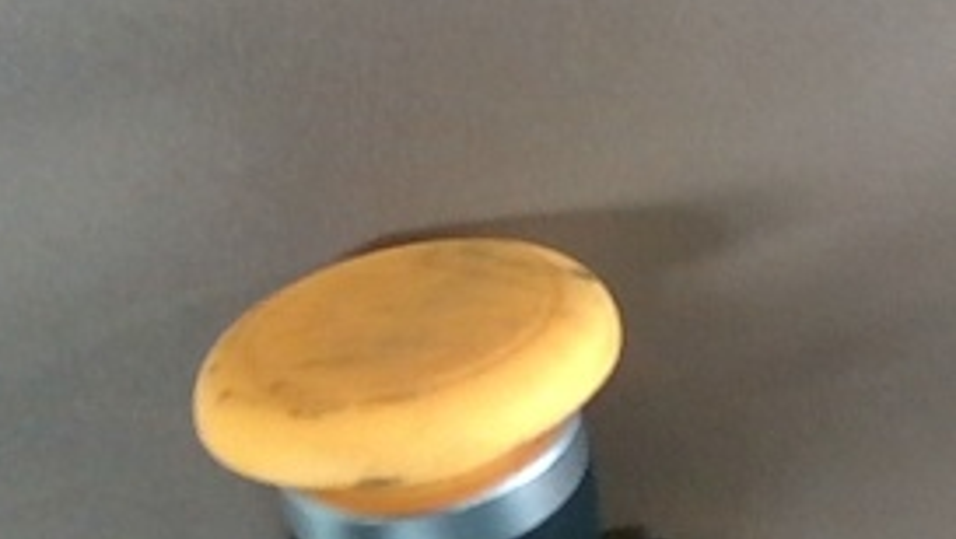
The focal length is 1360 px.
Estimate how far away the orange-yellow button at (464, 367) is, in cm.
11.5
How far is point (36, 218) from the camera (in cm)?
14.1
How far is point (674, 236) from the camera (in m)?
0.141
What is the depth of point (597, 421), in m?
0.147
